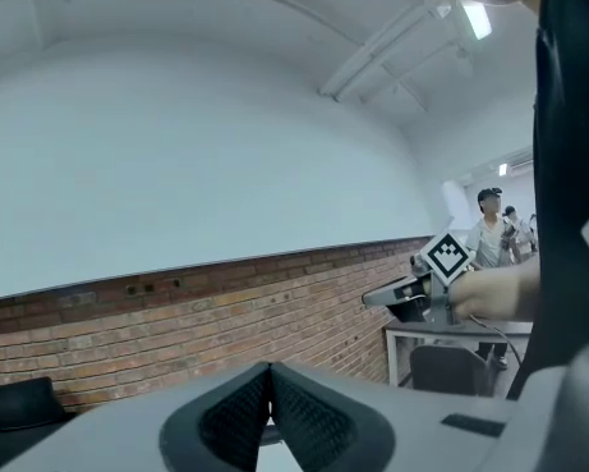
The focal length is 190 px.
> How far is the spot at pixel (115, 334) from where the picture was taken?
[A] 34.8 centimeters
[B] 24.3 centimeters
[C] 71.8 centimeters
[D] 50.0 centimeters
[D]
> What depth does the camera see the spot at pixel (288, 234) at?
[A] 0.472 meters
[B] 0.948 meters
[B]
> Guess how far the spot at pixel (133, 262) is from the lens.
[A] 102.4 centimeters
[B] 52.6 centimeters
[B]
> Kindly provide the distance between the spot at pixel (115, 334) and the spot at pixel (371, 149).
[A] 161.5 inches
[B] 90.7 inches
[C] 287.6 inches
[B]
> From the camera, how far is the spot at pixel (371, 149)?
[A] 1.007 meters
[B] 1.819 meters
[B]
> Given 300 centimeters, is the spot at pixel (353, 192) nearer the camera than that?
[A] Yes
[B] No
[A]
